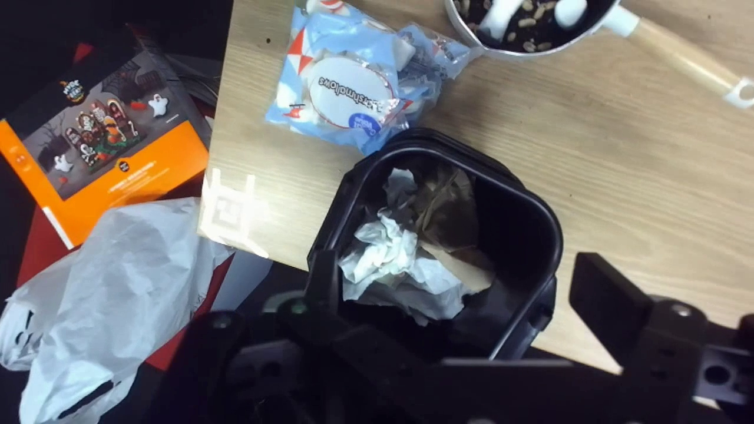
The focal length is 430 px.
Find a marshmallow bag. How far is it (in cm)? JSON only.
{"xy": [365, 72], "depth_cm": 43.5}
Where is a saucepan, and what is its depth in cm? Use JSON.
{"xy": [674, 50], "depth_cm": 39.6}
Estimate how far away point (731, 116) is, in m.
0.477
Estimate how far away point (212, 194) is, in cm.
58.3
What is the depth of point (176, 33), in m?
1.212
